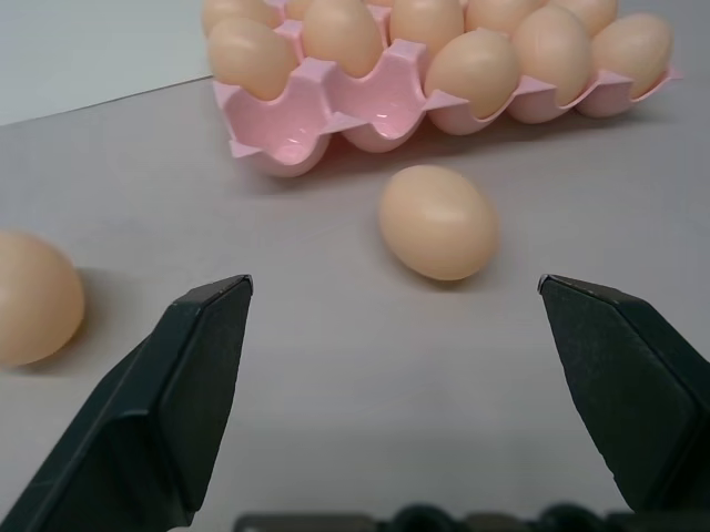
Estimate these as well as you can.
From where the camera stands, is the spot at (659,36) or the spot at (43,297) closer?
the spot at (43,297)

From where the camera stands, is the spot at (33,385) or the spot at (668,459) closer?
the spot at (668,459)

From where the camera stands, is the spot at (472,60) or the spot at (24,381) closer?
the spot at (24,381)

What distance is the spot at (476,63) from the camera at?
7.5 inches

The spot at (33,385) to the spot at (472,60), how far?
8.3 inches

